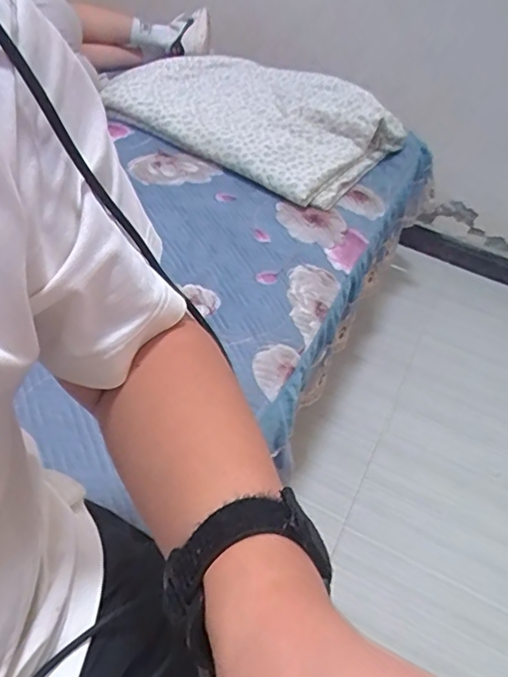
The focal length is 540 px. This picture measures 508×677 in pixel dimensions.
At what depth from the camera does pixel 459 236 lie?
5.343 ft

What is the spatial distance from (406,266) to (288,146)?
0.805 m

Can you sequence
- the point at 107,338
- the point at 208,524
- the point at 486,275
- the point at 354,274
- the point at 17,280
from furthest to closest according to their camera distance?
the point at 486,275 > the point at 354,274 > the point at 107,338 > the point at 17,280 > the point at 208,524

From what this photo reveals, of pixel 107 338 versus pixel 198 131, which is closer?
pixel 107 338

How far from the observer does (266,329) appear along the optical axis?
775 millimetres

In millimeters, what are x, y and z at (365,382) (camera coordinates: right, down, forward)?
(278, 111, 1362)

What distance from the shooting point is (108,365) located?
11.69 inches

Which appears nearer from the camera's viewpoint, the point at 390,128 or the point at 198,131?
the point at 198,131

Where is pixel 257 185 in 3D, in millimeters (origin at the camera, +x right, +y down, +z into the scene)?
(6, -281, 1003)

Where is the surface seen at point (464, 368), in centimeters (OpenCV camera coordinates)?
(52.1, 7.5, 134.7)

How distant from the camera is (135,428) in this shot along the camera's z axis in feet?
0.937

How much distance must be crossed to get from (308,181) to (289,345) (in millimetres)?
367

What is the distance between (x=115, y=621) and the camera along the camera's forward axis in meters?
0.382

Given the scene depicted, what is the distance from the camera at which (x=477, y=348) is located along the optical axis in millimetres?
1382

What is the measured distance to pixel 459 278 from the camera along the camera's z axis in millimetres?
1607

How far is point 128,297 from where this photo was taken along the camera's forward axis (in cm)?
28.7

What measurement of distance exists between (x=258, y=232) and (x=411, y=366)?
24.68 inches

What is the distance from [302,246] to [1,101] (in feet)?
2.371

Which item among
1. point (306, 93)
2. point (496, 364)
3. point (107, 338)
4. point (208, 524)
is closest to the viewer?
point (208, 524)

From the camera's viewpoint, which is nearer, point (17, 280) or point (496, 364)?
point (17, 280)

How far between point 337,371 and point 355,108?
2.119 ft

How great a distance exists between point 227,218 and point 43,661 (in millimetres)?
712

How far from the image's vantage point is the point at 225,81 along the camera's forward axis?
118.3cm
